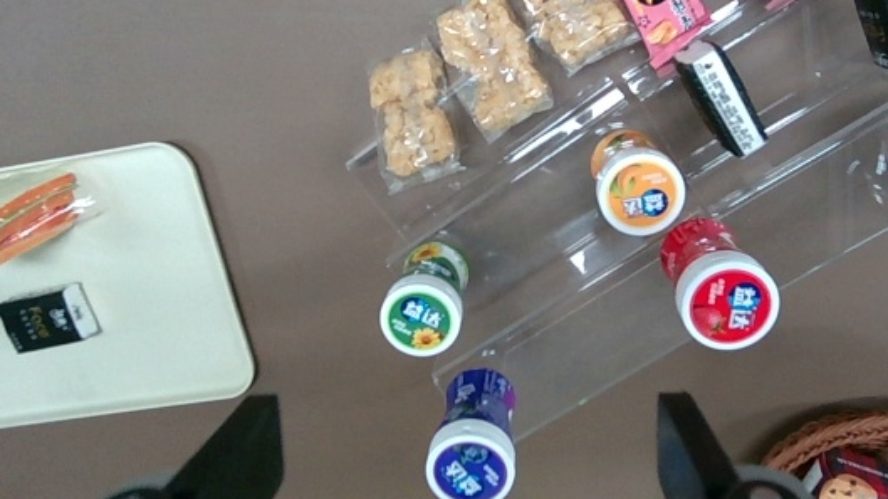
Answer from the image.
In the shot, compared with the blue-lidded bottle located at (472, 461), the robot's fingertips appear higher.
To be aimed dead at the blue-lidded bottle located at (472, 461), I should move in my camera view down.
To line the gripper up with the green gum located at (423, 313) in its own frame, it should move 2.1 in to the left and 2.9 in down.
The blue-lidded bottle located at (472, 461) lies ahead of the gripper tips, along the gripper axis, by 8.6 in.
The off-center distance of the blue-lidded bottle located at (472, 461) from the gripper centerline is 0.7 in to the left.
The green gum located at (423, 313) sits 17.2 in from the camera.
